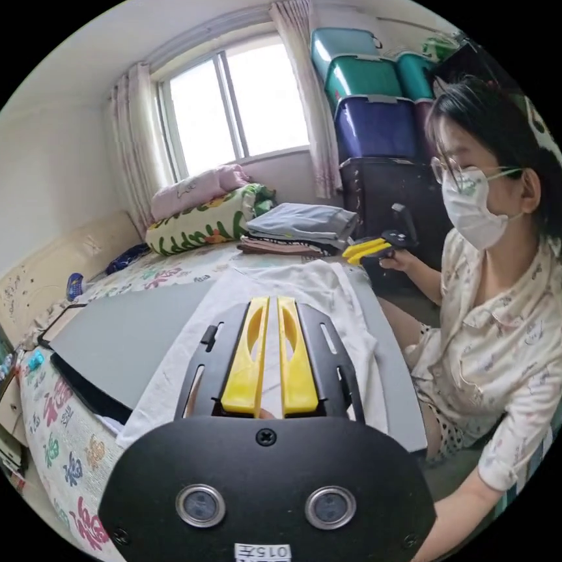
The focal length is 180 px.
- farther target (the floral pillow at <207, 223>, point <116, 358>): floral pillow at <207, 223>
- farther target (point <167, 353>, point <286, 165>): point <286, 165>
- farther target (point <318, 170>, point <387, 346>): point <318, 170>
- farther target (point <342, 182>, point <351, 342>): point <342, 182>
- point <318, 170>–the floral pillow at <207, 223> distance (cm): 142
